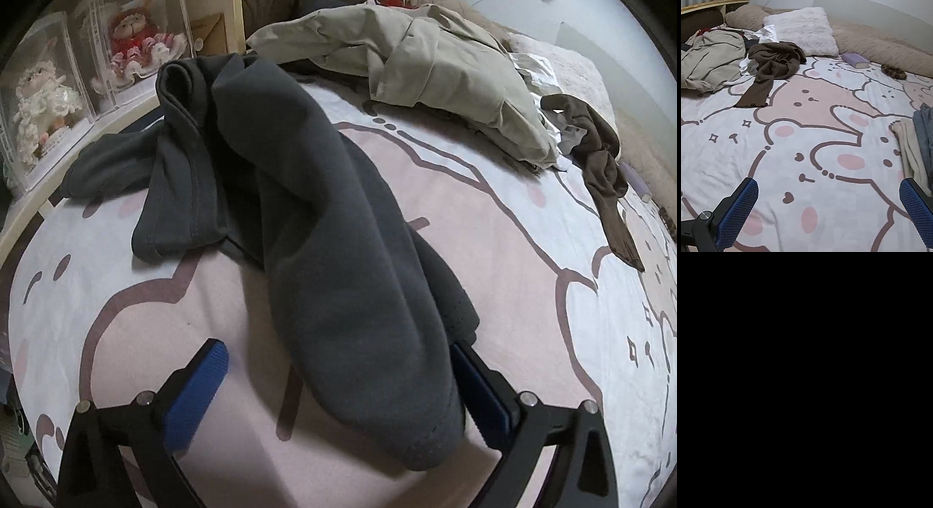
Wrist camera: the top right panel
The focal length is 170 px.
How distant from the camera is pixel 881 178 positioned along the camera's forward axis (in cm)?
31.6

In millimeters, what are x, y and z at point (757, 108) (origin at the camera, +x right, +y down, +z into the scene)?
(-143, -49, 468)

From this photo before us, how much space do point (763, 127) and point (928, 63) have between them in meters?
1.073

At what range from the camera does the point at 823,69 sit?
2.358ft

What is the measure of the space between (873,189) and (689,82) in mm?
617

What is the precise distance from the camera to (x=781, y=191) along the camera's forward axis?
11.09 inches

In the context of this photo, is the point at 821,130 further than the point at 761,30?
No

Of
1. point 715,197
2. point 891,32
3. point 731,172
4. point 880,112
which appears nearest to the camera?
point 715,197

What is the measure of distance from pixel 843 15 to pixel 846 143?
1.098 metres

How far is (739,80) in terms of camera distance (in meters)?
0.592

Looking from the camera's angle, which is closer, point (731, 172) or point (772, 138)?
point (731, 172)

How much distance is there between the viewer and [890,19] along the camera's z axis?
95.7 centimetres

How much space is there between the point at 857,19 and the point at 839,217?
4.187 feet

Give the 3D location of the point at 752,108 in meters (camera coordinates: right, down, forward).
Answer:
(-0.162, -0.052, 0.471)

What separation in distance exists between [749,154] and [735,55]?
0.509 metres

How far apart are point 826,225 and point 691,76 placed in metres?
0.594

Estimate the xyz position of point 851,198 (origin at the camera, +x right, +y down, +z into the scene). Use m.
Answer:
(0.079, 0.133, 0.279)

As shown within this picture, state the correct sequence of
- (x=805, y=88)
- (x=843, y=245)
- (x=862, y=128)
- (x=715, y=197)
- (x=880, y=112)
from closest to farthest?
(x=843, y=245)
(x=715, y=197)
(x=862, y=128)
(x=880, y=112)
(x=805, y=88)

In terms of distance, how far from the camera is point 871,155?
0.368 m

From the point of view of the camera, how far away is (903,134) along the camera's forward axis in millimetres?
376

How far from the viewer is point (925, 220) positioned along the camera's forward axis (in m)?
0.060

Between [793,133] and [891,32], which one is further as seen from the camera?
[891,32]

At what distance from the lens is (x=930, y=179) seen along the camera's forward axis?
236 millimetres
